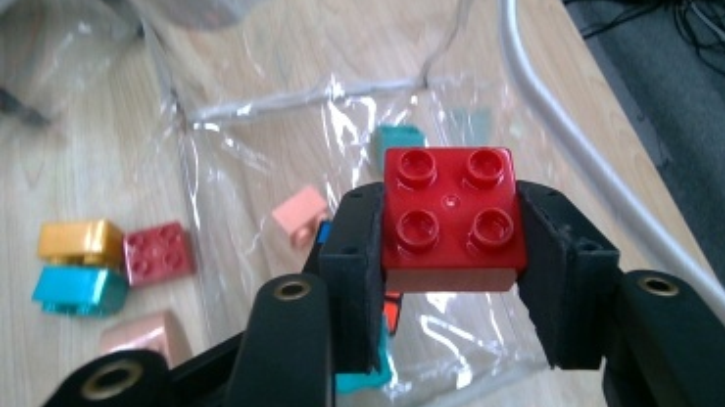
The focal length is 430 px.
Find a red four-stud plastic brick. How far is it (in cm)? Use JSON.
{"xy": [451, 218], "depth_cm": 9.4}
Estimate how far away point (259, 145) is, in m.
0.311
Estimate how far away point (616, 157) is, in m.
0.391
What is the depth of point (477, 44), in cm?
40.0
